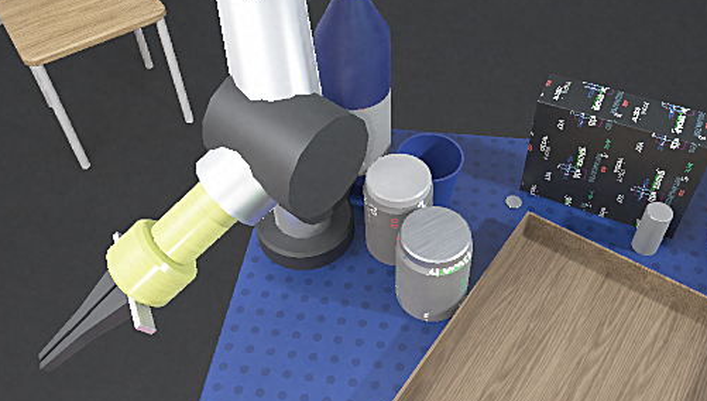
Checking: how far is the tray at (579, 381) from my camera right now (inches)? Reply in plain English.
The depth is 29.0 inches.
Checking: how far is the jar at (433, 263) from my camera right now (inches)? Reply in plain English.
The depth is 27.9 inches.
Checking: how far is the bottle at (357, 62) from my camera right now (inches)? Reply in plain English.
The depth is 29.7 inches.
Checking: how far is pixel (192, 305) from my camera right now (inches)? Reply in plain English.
The depth is 75.9 inches.
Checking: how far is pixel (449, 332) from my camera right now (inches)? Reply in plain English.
The depth is 30.0 inches.
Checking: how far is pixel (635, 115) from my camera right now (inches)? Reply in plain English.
The depth is 30.5 inches.
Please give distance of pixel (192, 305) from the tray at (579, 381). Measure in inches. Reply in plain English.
Just about 54.3 inches.
